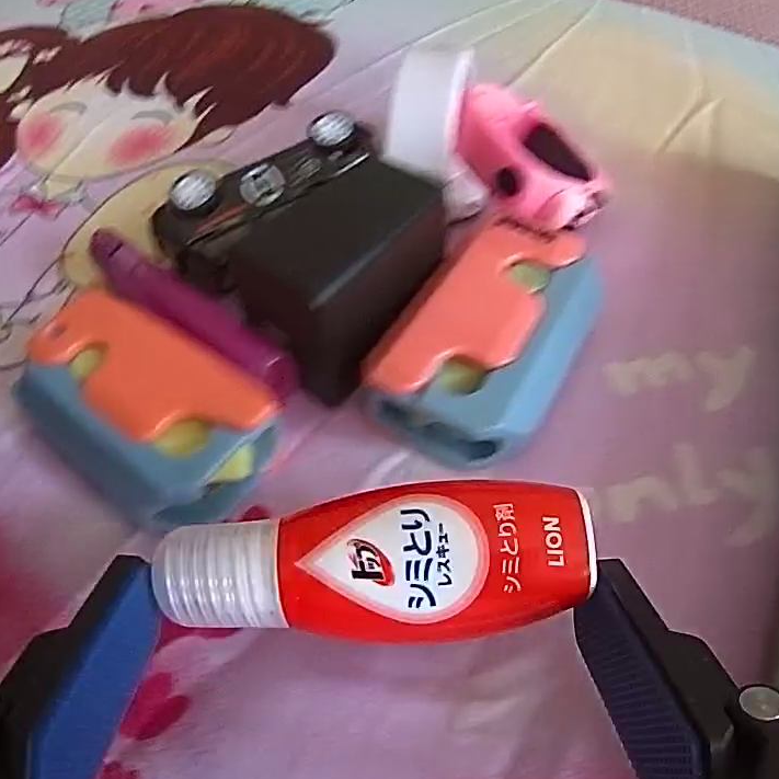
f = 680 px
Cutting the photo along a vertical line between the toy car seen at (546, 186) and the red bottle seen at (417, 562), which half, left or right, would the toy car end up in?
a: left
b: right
b
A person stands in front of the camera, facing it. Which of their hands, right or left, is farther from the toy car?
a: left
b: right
b
